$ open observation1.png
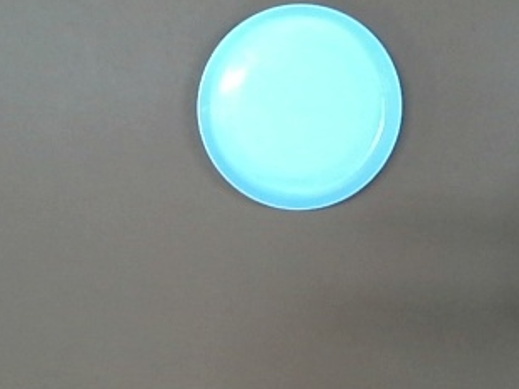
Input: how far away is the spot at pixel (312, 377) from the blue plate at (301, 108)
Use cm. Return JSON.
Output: {"answer_cm": 26.6}
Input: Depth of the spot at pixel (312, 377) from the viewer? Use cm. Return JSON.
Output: {"answer_cm": 64.2}
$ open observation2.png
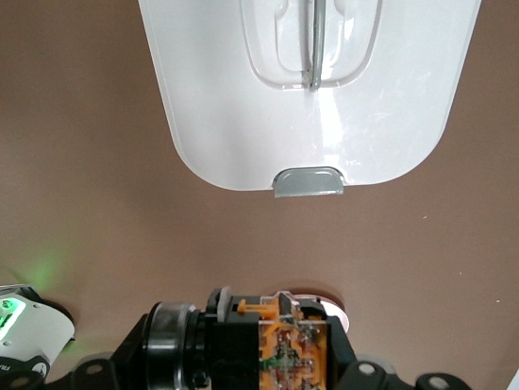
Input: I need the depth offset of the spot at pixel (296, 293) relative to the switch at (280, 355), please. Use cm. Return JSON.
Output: {"answer_cm": 55.6}
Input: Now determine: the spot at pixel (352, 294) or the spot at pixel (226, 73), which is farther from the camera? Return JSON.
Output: {"answer": "spot at pixel (352, 294)"}
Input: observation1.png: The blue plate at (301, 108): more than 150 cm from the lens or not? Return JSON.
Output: {"answer": false}
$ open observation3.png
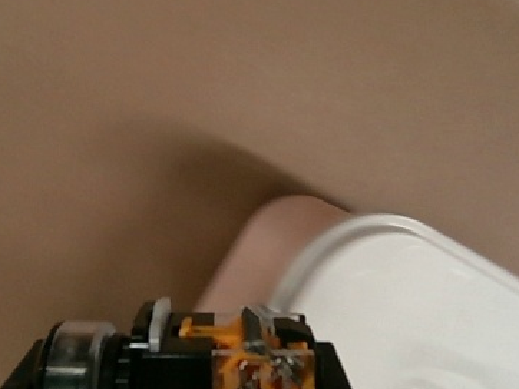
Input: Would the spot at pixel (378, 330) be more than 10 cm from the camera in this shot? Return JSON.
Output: {"answer": true}
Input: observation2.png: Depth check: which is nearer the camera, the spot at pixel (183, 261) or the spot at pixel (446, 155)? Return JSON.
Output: {"answer": "spot at pixel (446, 155)"}
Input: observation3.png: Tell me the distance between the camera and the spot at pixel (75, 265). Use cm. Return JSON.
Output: {"answer_cm": 42.9}
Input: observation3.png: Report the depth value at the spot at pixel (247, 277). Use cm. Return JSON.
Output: {"answer_cm": 39.6}
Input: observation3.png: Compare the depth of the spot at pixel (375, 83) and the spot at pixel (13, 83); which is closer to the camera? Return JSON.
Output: {"answer": "spot at pixel (13, 83)"}
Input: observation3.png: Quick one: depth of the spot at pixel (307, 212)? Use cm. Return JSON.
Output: {"answer_cm": 40.4}
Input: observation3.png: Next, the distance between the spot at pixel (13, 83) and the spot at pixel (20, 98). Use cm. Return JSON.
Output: {"answer_cm": 1.1}
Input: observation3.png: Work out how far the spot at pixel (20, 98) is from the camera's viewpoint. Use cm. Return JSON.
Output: {"answer_cm": 38.3}
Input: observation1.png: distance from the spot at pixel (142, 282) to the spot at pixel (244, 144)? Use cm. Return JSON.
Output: {"answer_cm": 16.9}
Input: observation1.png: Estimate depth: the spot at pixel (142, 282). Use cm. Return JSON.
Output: {"answer_cm": 63.9}
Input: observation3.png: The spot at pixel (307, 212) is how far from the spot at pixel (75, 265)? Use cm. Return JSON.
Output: {"answer_cm": 18.6}
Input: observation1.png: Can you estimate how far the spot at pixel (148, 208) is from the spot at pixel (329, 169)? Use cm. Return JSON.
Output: {"answer_cm": 17.8}
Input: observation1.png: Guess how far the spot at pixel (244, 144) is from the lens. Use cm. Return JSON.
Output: {"answer_cm": 61.2}
